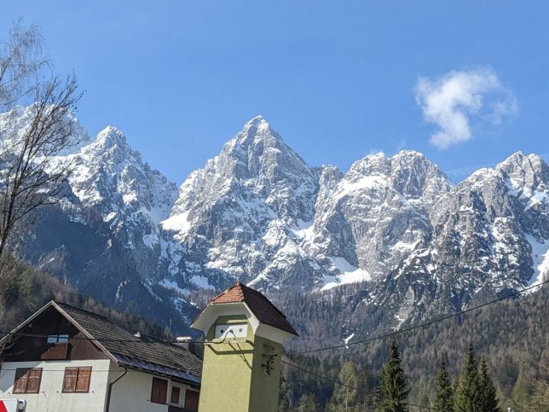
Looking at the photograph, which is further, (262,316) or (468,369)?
(468,369)

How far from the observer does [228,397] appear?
3169 centimetres

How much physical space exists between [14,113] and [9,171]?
1.61m

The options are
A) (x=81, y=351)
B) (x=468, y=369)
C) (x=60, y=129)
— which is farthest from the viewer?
(x=468, y=369)

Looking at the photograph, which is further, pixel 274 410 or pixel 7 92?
pixel 274 410

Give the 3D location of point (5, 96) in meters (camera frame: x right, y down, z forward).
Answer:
(-7.10, -2.89, 20.57)

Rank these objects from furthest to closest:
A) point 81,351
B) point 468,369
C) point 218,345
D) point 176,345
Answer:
point 468,369, point 176,345, point 81,351, point 218,345

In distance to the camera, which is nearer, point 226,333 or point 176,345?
point 226,333

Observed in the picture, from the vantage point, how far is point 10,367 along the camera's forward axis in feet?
134

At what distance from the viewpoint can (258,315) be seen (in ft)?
108

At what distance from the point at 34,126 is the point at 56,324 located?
2211 cm

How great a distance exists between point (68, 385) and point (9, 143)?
20887 millimetres

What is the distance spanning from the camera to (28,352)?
1595 inches

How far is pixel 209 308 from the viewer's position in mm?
33533

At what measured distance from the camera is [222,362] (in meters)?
32.4

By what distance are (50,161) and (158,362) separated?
21008 mm

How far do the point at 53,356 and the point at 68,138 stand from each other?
71.6ft

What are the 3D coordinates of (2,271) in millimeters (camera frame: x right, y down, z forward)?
(-7521, 1808, 21658)

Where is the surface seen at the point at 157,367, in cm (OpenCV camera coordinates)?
(-600, 827, 4007)

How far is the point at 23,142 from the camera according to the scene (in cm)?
2056

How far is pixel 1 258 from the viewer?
844 inches

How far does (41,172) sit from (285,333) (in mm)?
16806

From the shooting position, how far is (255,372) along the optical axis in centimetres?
3188
